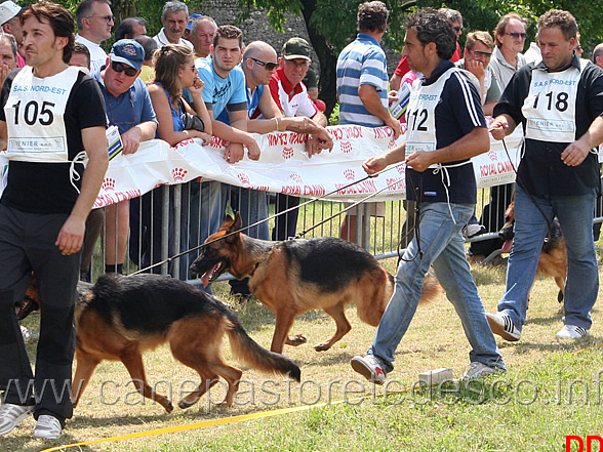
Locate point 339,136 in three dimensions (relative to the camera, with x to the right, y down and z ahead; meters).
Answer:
(0.39, -0.90, 17.10)

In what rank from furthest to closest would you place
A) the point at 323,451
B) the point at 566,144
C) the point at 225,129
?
the point at 225,129 > the point at 566,144 > the point at 323,451

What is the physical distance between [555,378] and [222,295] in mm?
6133

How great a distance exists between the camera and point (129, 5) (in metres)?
27.8

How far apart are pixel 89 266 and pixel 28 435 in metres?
4.60

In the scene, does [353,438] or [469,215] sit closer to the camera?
[353,438]

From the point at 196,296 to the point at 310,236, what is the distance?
35.2 ft

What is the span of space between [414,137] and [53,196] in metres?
2.62

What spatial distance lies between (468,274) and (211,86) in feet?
16.4

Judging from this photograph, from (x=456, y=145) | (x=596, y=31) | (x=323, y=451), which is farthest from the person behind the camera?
(x=596, y=31)

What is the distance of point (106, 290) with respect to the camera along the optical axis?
10269 mm

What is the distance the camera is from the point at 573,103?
12457 millimetres

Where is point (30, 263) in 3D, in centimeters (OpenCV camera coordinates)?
(-145, 20, 906)

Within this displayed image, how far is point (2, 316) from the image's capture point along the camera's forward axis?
8991 mm

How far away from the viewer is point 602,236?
2272cm

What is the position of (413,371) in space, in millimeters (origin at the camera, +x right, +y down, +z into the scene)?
(781, 1013, 11771)

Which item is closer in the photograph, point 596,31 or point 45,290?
point 45,290

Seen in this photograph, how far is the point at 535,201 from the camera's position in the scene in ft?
42.0

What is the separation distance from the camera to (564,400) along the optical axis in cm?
950

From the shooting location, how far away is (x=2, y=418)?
9013 mm

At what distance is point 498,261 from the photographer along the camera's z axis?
19.6 meters

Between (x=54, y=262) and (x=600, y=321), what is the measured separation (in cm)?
655

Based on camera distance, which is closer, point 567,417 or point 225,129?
point 567,417
